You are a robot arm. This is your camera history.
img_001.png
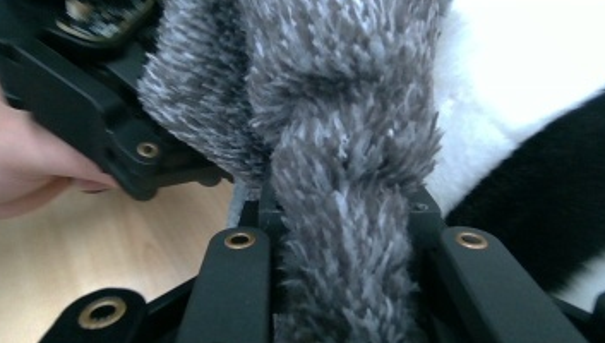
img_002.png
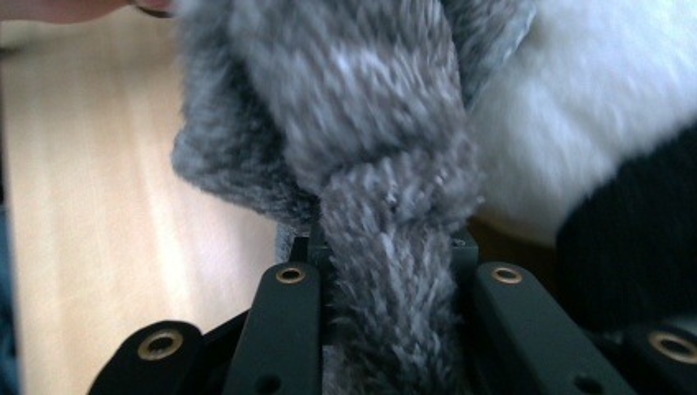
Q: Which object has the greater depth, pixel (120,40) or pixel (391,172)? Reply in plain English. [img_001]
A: Between pixel (120,40) and pixel (391,172), the more distant from the lens is pixel (120,40).
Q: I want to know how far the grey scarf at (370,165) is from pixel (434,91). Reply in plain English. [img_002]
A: The vector from the grey scarf at (370,165) to pixel (434,91) has a length of 0.8 inches.
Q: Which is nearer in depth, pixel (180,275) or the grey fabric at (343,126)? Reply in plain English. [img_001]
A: Looking at pixel (180,275) and the grey fabric at (343,126), the camera sits closer to the grey fabric at (343,126).
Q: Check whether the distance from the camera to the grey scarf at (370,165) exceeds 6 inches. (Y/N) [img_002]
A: N
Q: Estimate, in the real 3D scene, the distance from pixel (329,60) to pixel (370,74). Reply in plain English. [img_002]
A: The segment joining pixel (329,60) and pixel (370,74) has a length of 0.3 inches.
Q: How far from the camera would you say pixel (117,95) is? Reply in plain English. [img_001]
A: The z-distance from the camera to pixel (117,95) is 4.5 inches.
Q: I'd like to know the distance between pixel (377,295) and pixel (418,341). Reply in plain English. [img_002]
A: Between pixel (377,295) and pixel (418,341), the distance is 0.5 inches.
